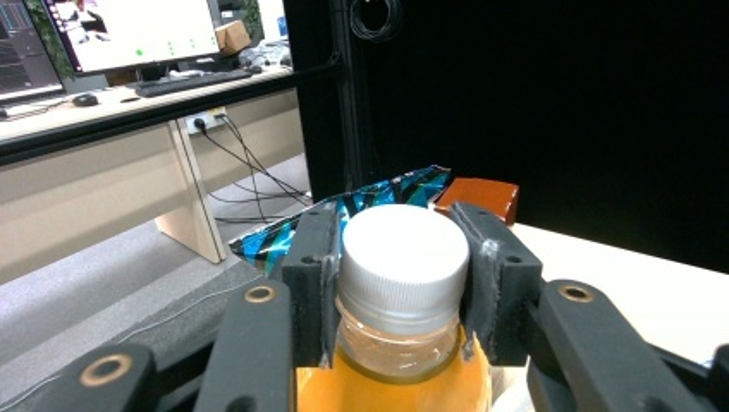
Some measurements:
**Question:** Estimate the real-world distance between the juice bottle near (396, 378) and point (332, 66).
**Answer:** roughly 131.2 cm

**Question:** Depth estimate for the juice bottle near (396, 378), please.
**Answer:** roughly 8.4 cm

**Question:** How far off is point (434, 42) from whoever took this picture?
**Answer:** roughly 118.4 cm

**Question:** Estimate, in the real 3D scene, the distance from point (229, 266) to point (434, 42).
**Answer:** roughly 121.2 cm

